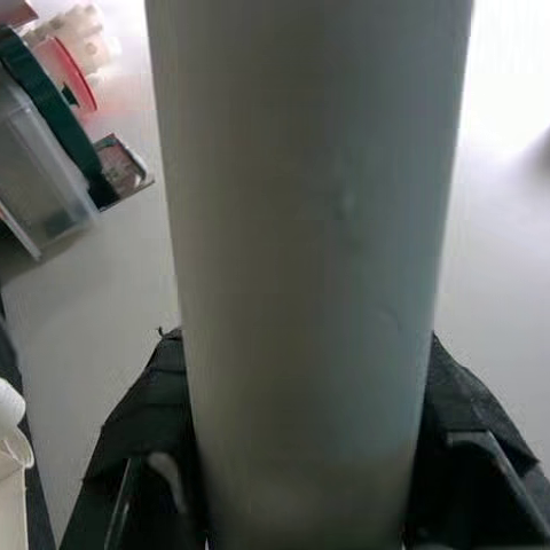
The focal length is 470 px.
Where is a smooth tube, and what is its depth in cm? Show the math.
Location: (307, 262)
Edges: (177, 275), (438, 275)
Size in the image = 438 - 177 = 261 px
Physical size ≈ 3.2 cm
Distance from the camera = focal length · physical size / size in the image = 470 · 3.2 / 261 = 5.8 cm
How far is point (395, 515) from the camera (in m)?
0.065
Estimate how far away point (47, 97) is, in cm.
75.2
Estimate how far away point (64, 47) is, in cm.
100.5
